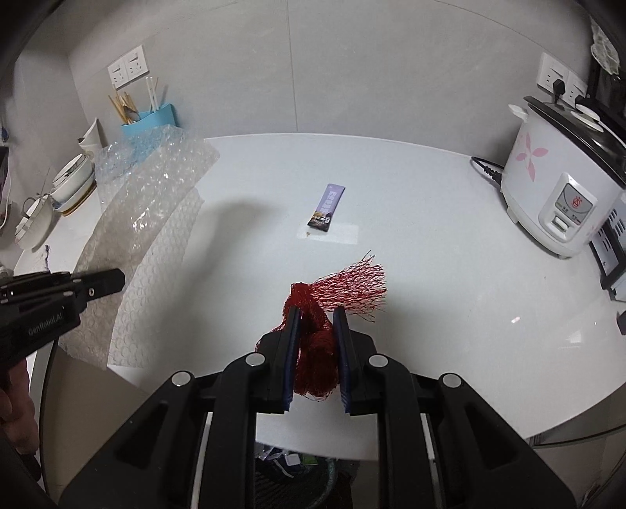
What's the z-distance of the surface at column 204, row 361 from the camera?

21.0 cm.

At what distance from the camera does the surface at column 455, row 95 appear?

34.3 cm.

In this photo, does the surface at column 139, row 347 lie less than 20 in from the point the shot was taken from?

Yes.

